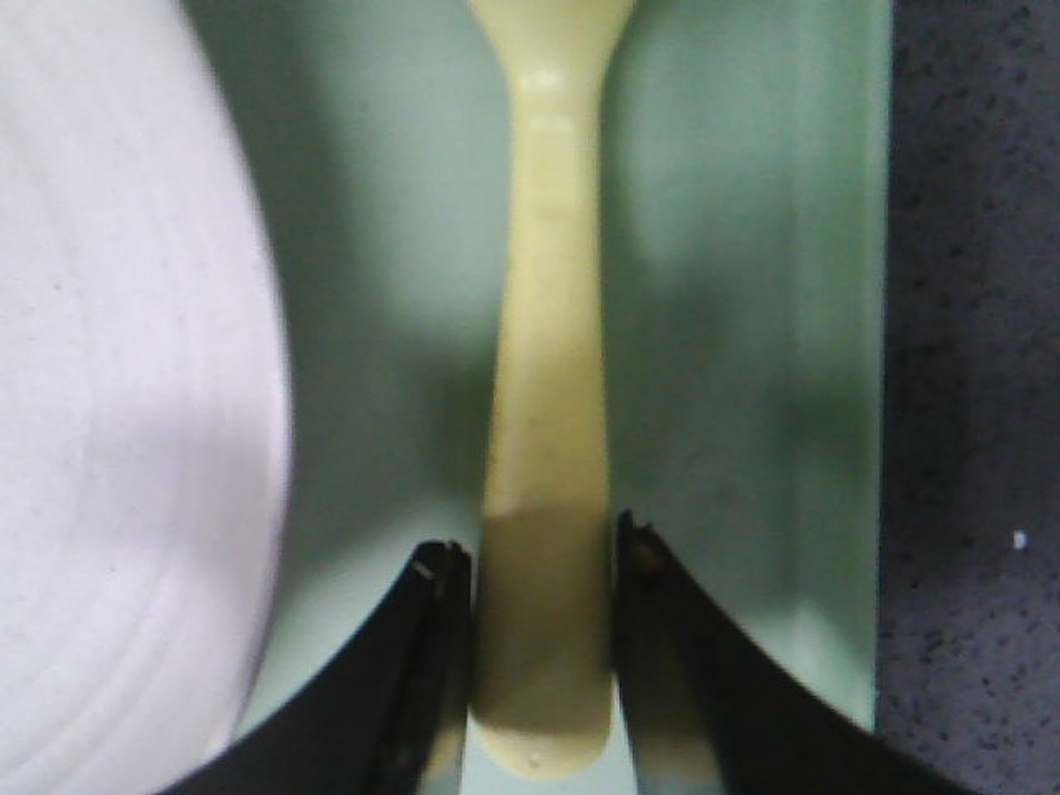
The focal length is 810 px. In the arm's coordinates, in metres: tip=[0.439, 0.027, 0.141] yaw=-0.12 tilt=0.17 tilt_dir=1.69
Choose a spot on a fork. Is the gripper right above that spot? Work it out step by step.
Fork: at (545, 431)
Where the gripper would land: (545, 602)
Error right in the picture ≈ 0.001 m
Error up in the picture ≈ 0.025 m
Picture right, in the arm's axes = (cos(yaw), sin(yaw)) = (cos(-0.12), sin(-0.12)) = (0.993, -0.120)
Picture up, in the arm's axes = (-sin(yaw), cos(yaw)) = (0.120, 0.993)
Move = error right * picture right + error up * picture up = 0.001 * (0.993, -0.120) + 0.025 * (0.120, 0.993) = (0.004, 0.025) m
Goal = tip + move = (0.439, 0.027) + (0.004, 0.025) = (0.443, 0.052) m
Length of the move = sqrt(0.004^2 + 0.025^2) = 0.025 m
Lined up (within 0.02 m)? 0.025 >= 0.02, so no
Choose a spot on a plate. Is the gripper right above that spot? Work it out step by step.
Plate: at (115, 414)
Where the gripper would land: (545, 602)
Error right in the picture ≈ -0.067 m
Error up in the picture ≈ 0.026 m
Picture right, in the arm's axes = (cos(yaw), sin(yaw)) = (cos(-0.12), sin(-0.12)) = (0.993, -0.120)
Picture up, in the arm's axes = (-sin(yaw), cos(yaw)) = (0.120, 0.993)
Move = error right * picture right + error up * picture up = -0.067 * (0.993, -0.120) + 0.026 * (0.120, 0.993) = (-0.063, 0.034) m
Goal = tip + move = (0.439, 0.027) + (-0.063, 0.034) = (0.376, 0.061) m
Length of the move = sqrt((-0.063)^2 + 0.034^2) = 0.072 m
Lined up (within 0.02 m)? 0.072 >= 0.02, so no
